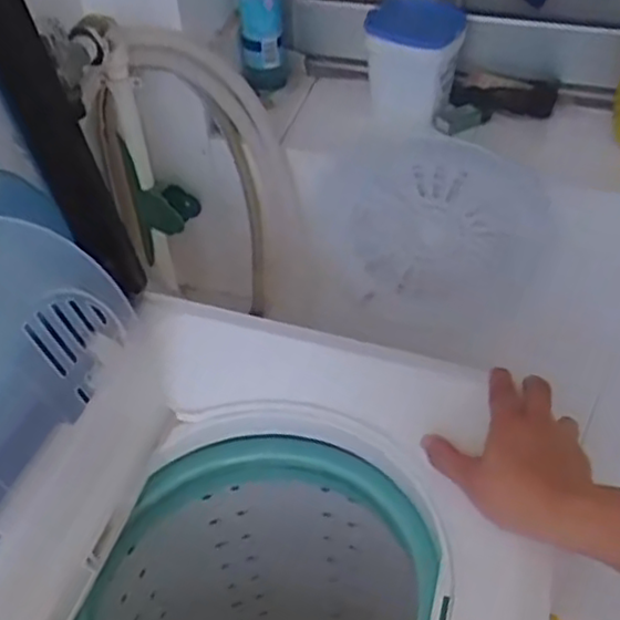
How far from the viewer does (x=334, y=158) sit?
775 mm

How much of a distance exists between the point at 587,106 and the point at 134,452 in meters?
0.600

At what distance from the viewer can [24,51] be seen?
19.67 inches

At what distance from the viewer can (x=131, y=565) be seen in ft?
2.134

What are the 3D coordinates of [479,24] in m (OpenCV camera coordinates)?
(0.186, -0.310, 0.825)

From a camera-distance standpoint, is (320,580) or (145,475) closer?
(145,475)

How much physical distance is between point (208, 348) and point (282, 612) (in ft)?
1.314

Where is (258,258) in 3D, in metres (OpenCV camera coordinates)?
(-0.060, -0.060, 0.893)

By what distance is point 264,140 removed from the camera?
2.587ft

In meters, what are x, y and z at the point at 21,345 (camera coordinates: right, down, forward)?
(-0.178, 0.023, 0.475)

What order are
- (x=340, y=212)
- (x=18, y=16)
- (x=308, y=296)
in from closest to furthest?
1. (x=18, y=16)
2. (x=340, y=212)
3. (x=308, y=296)

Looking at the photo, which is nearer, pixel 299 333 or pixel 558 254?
pixel 299 333

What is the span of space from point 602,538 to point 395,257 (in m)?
0.475

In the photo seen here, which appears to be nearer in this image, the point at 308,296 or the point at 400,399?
the point at 400,399

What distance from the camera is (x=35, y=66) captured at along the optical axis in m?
0.507

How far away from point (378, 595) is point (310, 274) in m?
0.372

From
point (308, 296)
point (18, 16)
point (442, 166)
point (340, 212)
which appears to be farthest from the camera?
point (308, 296)

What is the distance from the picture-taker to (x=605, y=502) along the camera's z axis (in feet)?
1.420

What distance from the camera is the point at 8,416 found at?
1.510 ft

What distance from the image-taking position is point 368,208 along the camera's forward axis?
0.807 metres

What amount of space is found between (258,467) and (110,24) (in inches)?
16.32

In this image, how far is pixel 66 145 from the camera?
0.541 meters

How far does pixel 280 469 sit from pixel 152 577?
0.196 metres
